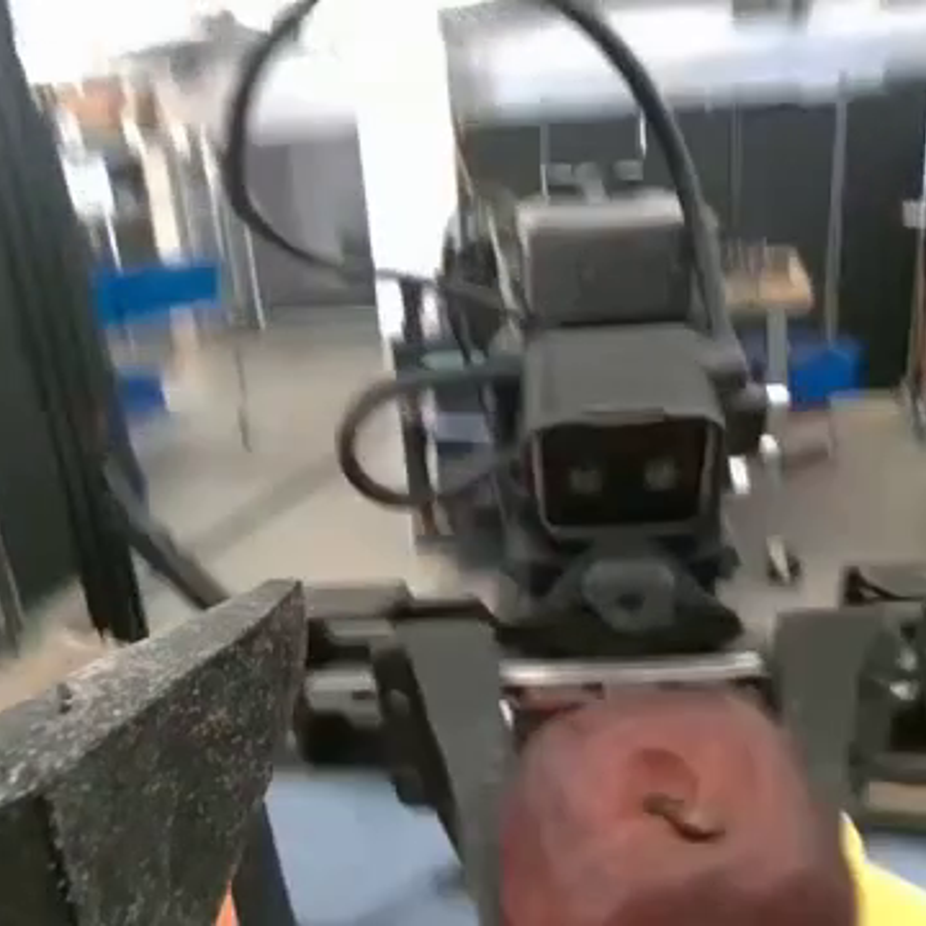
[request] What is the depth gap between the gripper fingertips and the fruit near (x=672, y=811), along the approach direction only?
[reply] 0.9 cm.
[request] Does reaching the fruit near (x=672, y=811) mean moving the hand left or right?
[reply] Right.
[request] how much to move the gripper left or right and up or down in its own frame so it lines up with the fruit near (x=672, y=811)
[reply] Right by 1.4 cm, down by 4.3 cm.
